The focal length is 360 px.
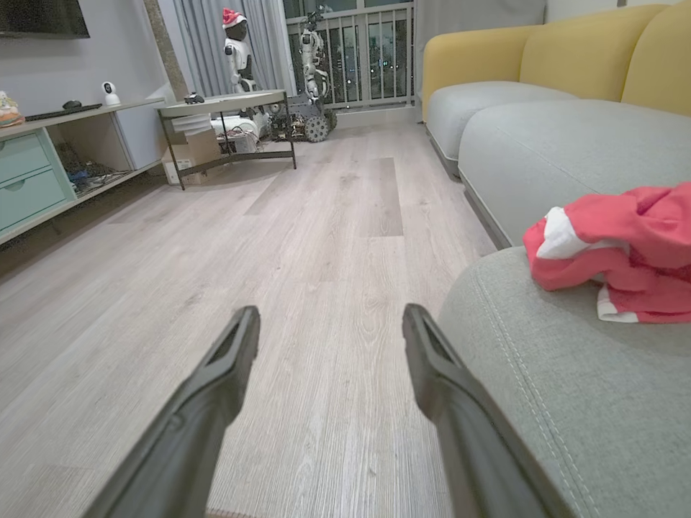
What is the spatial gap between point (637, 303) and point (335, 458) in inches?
19.48

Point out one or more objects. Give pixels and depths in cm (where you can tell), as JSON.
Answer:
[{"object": "small table", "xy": [224, 119]}, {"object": "grey-green seat", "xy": [625, 403], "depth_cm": 25.1}]

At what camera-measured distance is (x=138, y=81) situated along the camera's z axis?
2.537 m

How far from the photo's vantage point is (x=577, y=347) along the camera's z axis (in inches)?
11.79

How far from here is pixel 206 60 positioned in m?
3.204

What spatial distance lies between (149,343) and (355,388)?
0.561 meters

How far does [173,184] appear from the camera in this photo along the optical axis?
91.31 inches

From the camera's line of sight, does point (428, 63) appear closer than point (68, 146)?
No

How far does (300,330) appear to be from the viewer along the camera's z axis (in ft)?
2.975

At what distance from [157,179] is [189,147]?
55.6 centimetres

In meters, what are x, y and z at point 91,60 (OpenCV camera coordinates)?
(-1.578, -1.233, 2.124)

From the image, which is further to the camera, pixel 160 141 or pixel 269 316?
pixel 160 141

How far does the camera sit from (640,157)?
706 millimetres

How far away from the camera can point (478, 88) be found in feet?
6.529

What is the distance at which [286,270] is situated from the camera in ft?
3.853

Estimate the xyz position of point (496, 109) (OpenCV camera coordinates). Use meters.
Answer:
(0.571, -0.566, 1.387)

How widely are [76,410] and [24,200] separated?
1.099 m

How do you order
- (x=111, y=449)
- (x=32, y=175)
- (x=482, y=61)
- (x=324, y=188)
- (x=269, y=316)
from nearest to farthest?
(x=111, y=449) < (x=269, y=316) < (x=32, y=175) < (x=324, y=188) < (x=482, y=61)
